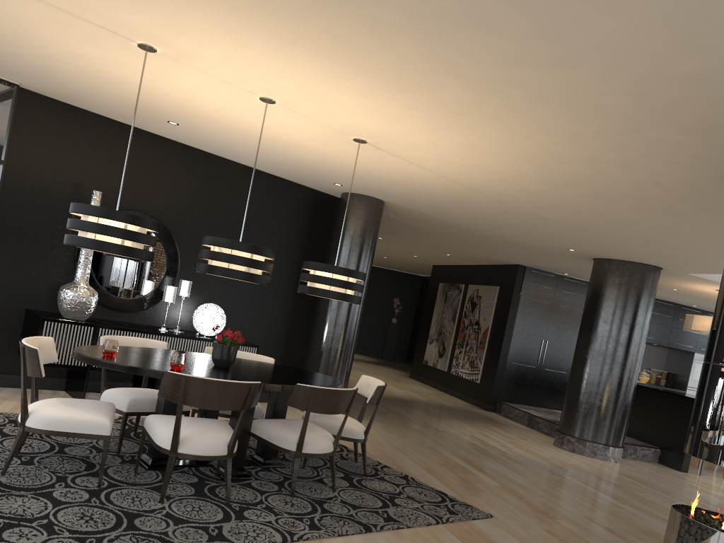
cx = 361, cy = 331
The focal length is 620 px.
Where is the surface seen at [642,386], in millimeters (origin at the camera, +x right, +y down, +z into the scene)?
(4422, 869, 9846)

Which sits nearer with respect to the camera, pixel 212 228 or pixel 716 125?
pixel 716 125

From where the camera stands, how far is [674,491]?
7393 millimetres

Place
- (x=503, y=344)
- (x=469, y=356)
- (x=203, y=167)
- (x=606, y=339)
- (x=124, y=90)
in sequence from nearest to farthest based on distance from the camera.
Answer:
(x=124, y=90), (x=203, y=167), (x=606, y=339), (x=503, y=344), (x=469, y=356)

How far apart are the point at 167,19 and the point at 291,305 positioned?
4.63m

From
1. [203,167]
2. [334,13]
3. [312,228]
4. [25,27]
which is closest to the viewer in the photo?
[334,13]

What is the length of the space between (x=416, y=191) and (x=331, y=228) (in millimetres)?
1662

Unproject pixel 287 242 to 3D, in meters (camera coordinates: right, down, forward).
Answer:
(-0.91, -1.09, 7.65)

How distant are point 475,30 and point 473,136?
5.18 ft

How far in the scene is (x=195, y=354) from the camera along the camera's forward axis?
4.97 metres

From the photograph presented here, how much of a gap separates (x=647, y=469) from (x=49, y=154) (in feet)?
26.6

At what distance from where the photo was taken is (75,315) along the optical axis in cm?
573

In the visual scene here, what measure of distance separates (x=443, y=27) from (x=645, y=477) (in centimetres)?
678

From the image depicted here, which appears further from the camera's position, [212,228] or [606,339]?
[606,339]

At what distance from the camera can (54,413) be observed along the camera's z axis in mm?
3698

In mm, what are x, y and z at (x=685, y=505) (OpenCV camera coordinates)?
(2161, 1166, 4171)

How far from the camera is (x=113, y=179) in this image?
6227 mm

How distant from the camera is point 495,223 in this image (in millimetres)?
7683

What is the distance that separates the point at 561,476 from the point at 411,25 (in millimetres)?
5379

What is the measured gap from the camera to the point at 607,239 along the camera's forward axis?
23.7 ft

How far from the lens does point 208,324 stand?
6534 mm

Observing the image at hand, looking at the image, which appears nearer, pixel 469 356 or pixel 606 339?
pixel 606 339

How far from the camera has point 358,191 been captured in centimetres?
740
